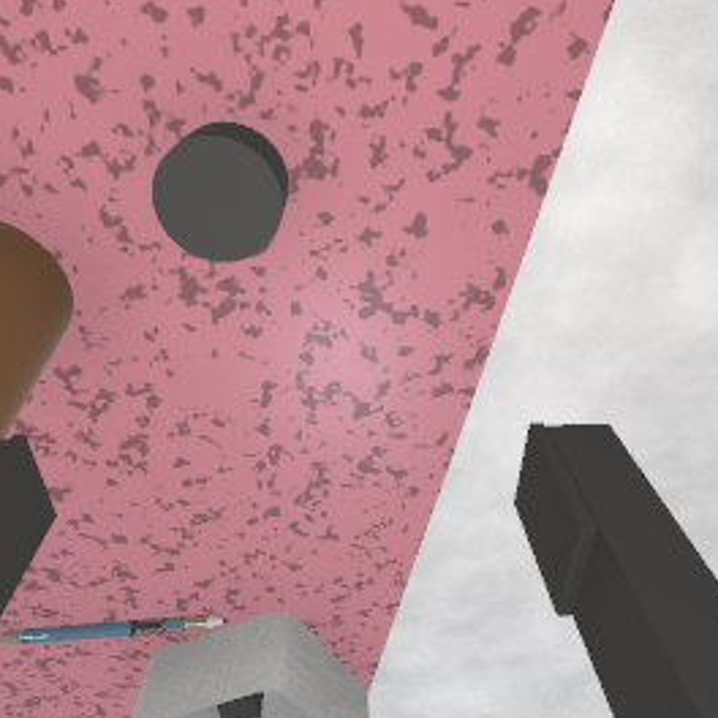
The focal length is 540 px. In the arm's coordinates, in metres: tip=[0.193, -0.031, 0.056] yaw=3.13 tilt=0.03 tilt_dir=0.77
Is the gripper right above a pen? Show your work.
Pen: pixel (110, 629)
Going straight down, the gripper lands at: (314, 226)
Error right in the image ≈ -0.129 m
Error up in the image ≈ -0.243 m
Image right, in the arm's axes = (cos(yaw), sin(yaw)) = (cos(3.13), sin(3.13)) = (-1.000, 0.012)
Image up, in the arm's axes = (-sin(yaw), cos(yaw)) = (-0.012, -1.000)
Move = error right * image right + error up * image up = -0.129 * (-1.000, 0.012) + (-0.243) * (-0.012, -1.000) = (0.132, 0.241) m
Target = tip + move = (0.193, -0.031) + (0.132, 0.241) = (0.325, 0.210) m
Distance to move = sqrt(0.132^2 + 0.241^2) = 0.275 m
Lined up (within 0.02 m)? 0.275 >= 0.02, so no
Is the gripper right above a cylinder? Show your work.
Cylinder: pixel (221, 191)
Going straight down, the gripper lands at: (314, 226)
Error right in the image ≈ -0.027 m
Error up in the image ≈ 0.020 m
Image right, in the arm's axes = (cos(yaw), sin(yaw)) = (cos(3.13), sin(3.13)) = (-1.000, 0.012)
Image up, in the arm's axes = (-sin(yaw), cos(yaw)) = (-0.012, -1.000)
Move = error right * image right + error up * image up = -0.027 * (-1.000, 0.012) + 0.020 * (-0.012, -1.000) = (0.027, -0.020) m
Target = tip + move = (0.193, -0.031) + (0.027, -0.020) = (0.220, -0.051) m
Distance to move = sqrt(0.027^2 + (-0.020)^2) = 0.034 m
Lined up (within 0.02 m)? 0.034 >= 0.02, so no
